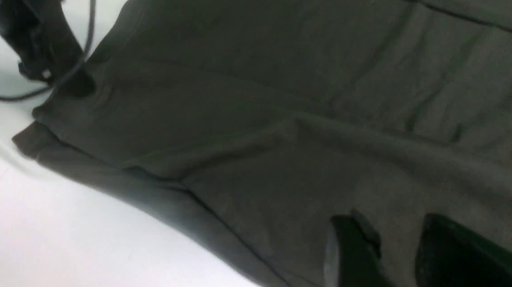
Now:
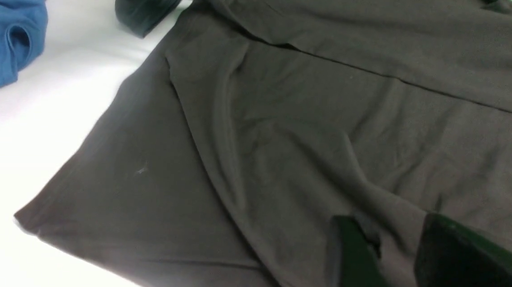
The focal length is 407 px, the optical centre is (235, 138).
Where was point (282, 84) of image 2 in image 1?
[295, 8]
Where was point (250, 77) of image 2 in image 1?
[261, 0]
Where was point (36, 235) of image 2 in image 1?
[35, 160]
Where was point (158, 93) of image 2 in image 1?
[161, 16]
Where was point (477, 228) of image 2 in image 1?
[496, 159]
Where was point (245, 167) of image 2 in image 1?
[252, 95]
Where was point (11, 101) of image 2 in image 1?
hidden
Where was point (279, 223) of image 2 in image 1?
[287, 151]
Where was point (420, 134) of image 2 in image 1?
[442, 62]
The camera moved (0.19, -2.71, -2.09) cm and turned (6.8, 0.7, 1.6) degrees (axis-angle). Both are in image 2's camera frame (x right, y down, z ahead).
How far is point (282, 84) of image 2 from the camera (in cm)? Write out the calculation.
Match in image 1: (295, 8)
Lens distortion: small
Corrected for the turn = (295, 8) rotated by (-6.8, -0.7, -1.6) degrees = (285, 58)
Parallax in y = 58 - 84 = -26 px
Pixels from centre = 58 - 138 = -80 px
Depth = (focal length * move down - pixels from centre * move ahead) / parallax = (407 * (-2.71) - (-80) * (-2.09)) / (-26) = (-1102.97 - 167.2) / (-26) = -1270.17 / (-26) = 48.9 cm
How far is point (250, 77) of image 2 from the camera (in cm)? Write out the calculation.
Match in image 1: (261, 0)
Lens distortion: small
Corrected for the turn = (261, 0) rotated by (-6.8, -0.7, -1.6) degrees = (252, 52)
Parallax in y = 52 - 77 = -25 px
Pixels from centre = 52 - 138 = -86 px
Depth = (focal length * move down - pixels from centre * move ahead) / parallax = (407 * (-2.71) - (-86) * (-2.09)) / (-25) = (-1102.97 - 179.74) / (-25) = -1282.71 / (-25) = 51.3 cm
